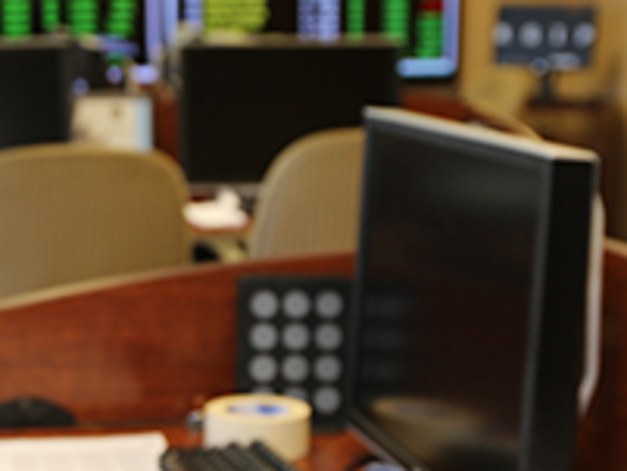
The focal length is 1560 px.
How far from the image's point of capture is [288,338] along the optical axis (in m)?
2.11

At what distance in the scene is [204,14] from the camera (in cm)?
717

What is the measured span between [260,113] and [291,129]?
11 cm

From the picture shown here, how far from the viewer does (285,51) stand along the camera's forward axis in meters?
4.72

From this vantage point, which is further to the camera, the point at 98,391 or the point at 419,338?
the point at 98,391

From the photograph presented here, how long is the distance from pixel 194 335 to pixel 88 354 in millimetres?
148

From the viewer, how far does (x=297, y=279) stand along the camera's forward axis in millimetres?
2093

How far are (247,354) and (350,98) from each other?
270 cm

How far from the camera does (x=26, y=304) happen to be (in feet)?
6.87

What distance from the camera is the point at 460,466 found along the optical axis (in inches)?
63.5

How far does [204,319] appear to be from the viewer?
2134 millimetres

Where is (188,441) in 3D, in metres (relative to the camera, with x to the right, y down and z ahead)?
(-0.16, 0.27, 2.04)

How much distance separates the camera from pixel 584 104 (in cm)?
708

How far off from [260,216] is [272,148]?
1.30 meters

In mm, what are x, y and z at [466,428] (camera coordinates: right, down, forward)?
(152, 195, 1597)

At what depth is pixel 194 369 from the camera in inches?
84.2

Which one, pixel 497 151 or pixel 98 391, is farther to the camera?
pixel 98 391

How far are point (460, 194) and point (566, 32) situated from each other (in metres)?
5.46

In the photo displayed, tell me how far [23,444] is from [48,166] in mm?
1397

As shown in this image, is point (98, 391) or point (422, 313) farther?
point (98, 391)

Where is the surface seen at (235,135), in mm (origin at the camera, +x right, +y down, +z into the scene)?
(-236, -299, 4741)
